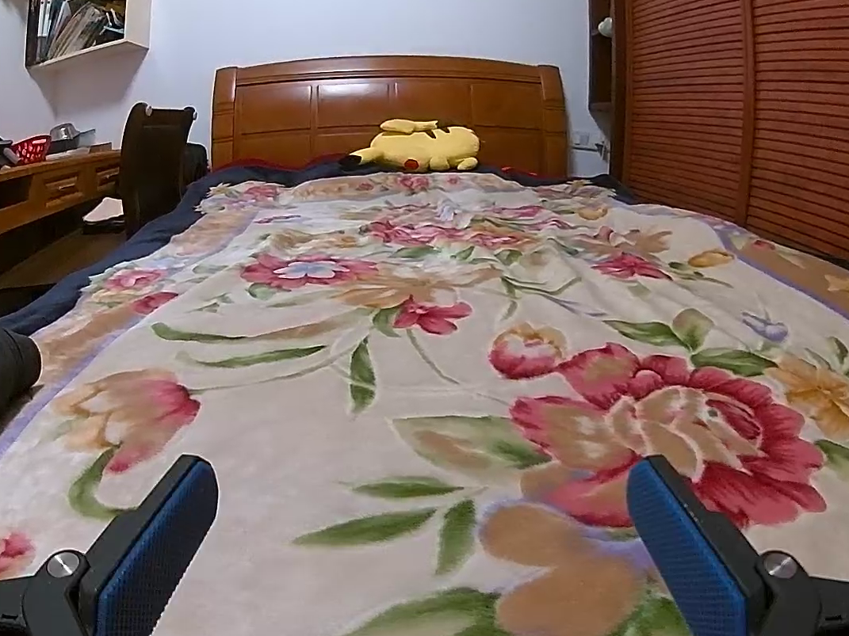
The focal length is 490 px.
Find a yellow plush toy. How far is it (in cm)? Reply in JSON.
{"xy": [425, 146], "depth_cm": 160.2}
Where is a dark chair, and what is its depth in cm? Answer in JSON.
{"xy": [155, 166], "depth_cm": 118.4}
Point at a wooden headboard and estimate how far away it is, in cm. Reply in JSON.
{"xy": [389, 111], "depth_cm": 173.3}
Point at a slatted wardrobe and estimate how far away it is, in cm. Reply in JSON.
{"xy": [789, 71], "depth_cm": 69.9}
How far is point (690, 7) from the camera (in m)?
0.963
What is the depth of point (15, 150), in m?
1.185
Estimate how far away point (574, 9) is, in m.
1.624
